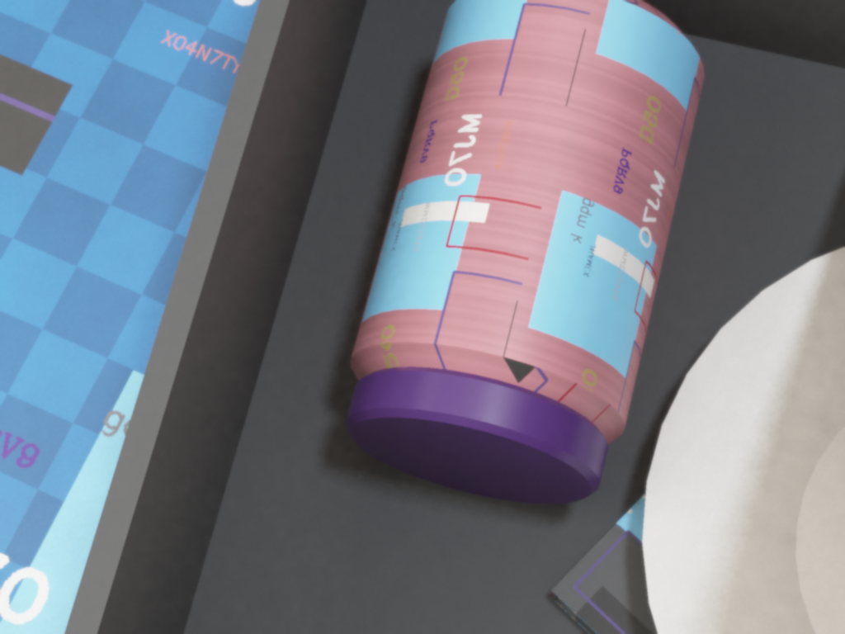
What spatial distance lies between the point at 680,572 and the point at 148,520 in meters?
0.157

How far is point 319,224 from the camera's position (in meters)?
0.651

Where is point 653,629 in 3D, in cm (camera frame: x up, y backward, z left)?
(-9.1, -59.8, -6.7)

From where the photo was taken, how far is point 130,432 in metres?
0.508

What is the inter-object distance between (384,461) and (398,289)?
0.202ft

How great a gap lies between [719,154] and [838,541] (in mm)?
135

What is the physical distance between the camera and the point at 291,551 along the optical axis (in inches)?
24.28

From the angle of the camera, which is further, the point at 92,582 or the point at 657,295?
the point at 657,295

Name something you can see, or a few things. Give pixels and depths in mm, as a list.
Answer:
- jar [526, 246]: 562 mm

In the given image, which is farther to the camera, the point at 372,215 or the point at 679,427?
the point at 372,215

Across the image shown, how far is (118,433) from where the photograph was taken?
63.3 centimetres

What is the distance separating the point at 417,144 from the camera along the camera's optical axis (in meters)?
0.596

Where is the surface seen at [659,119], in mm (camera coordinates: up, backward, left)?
(57, -588, -68)

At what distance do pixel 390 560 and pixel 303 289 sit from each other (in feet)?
0.299

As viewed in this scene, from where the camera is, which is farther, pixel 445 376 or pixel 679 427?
pixel 679 427

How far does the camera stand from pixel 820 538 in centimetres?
59.6

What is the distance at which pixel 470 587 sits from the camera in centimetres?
61.2

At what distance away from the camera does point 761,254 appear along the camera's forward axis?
646 mm
